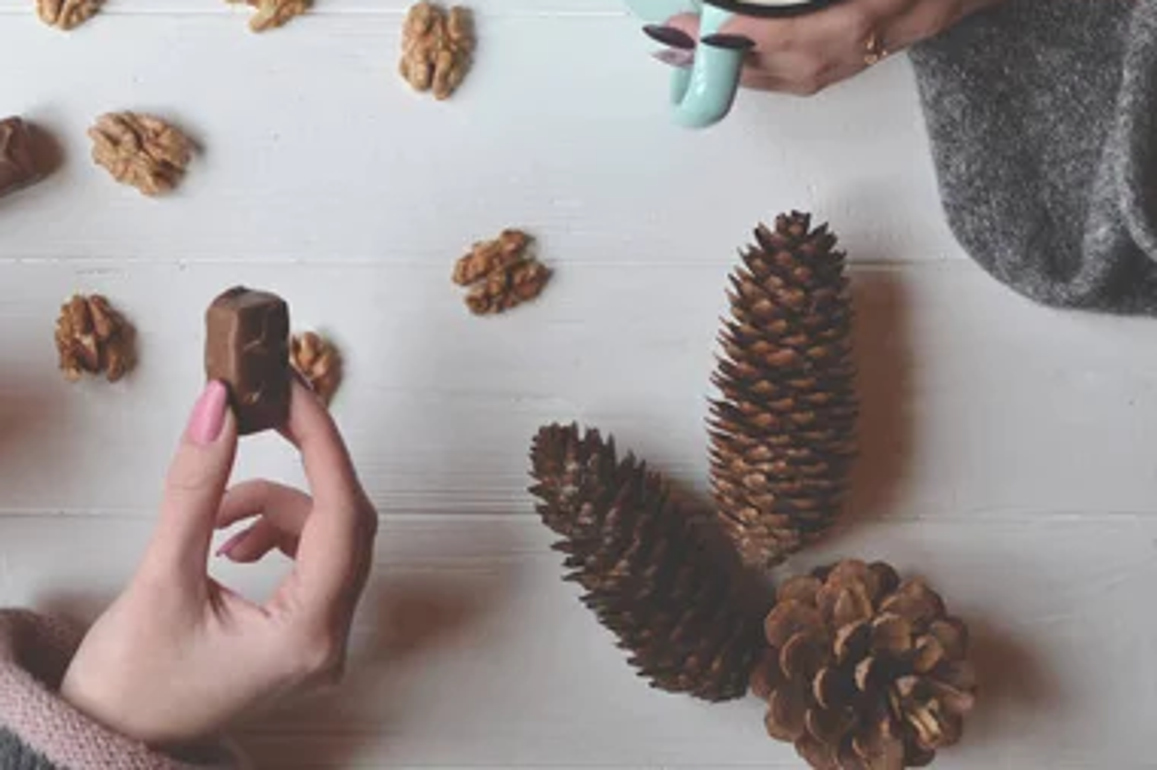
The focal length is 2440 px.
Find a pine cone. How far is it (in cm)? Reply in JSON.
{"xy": [784, 394], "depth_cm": 75.3}
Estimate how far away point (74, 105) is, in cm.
77.4
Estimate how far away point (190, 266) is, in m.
0.774
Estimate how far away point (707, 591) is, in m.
0.753
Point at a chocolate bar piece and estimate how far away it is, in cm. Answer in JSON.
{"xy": [251, 357], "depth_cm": 68.1}
